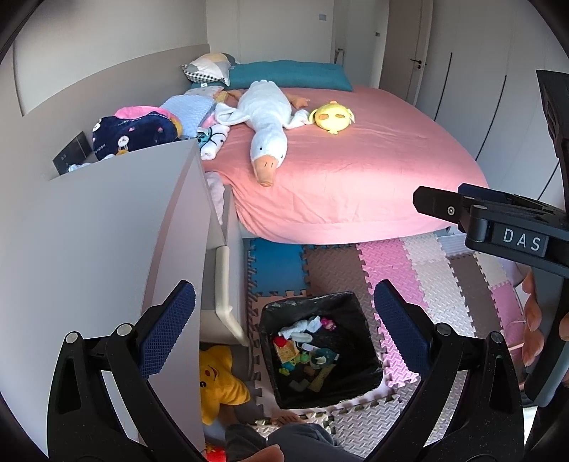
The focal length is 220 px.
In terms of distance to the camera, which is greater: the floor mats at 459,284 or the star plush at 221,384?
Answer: floor mats
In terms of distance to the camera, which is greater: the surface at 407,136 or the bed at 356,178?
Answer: surface at 407,136
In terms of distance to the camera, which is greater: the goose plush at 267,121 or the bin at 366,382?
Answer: goose plush
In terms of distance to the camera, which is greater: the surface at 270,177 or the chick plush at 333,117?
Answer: chick plush at 333,117
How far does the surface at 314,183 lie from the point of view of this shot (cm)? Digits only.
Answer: 79.6
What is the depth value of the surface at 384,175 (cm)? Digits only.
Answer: 80.9
